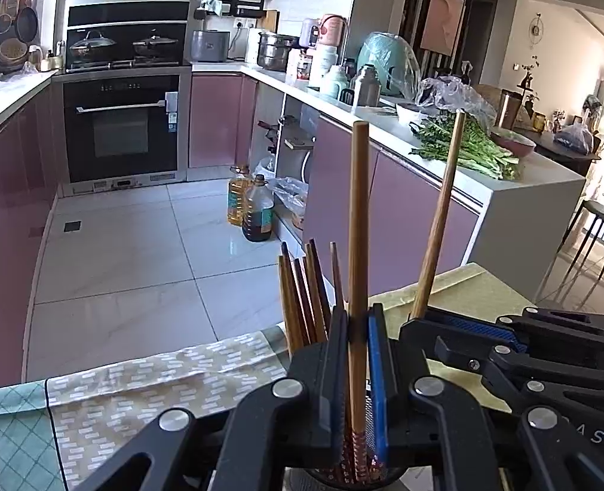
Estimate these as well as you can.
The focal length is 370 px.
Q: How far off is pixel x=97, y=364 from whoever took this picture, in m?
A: 1.15 meters
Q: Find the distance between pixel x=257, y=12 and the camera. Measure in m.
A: 2.36 meters
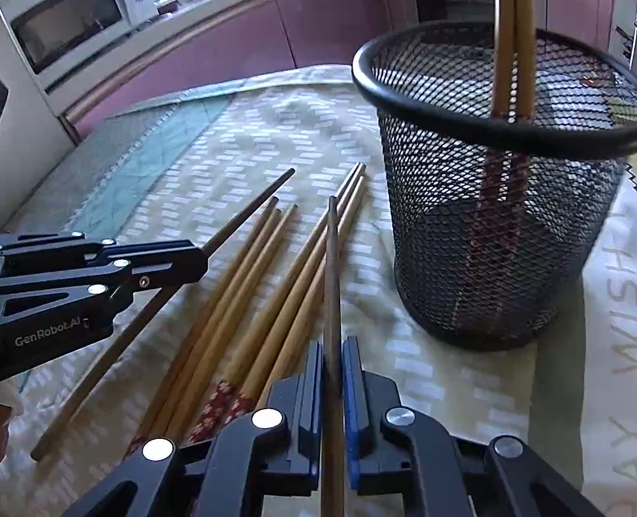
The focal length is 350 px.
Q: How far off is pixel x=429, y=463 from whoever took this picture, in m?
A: 0.06 meters
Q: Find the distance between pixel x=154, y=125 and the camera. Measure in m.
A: 0.34 meters
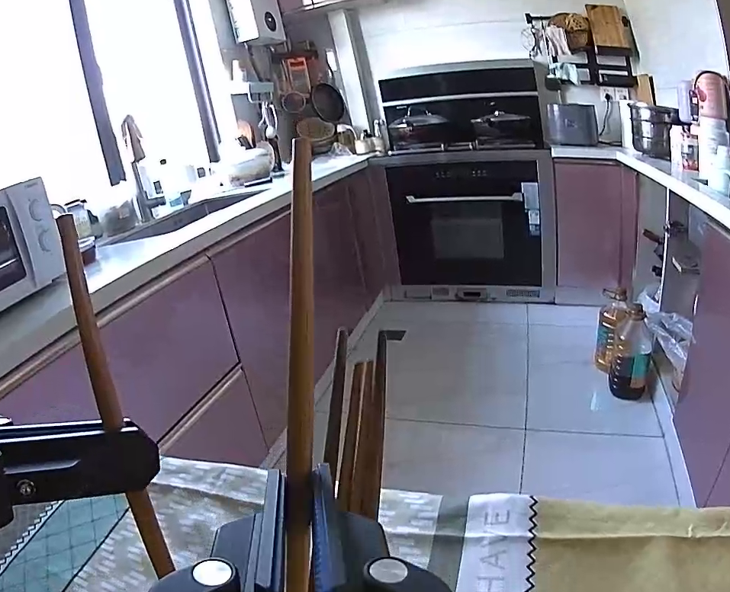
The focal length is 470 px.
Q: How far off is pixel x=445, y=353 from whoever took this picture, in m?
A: 1.99 meters
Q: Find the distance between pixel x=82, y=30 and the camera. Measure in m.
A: 1.38 meters
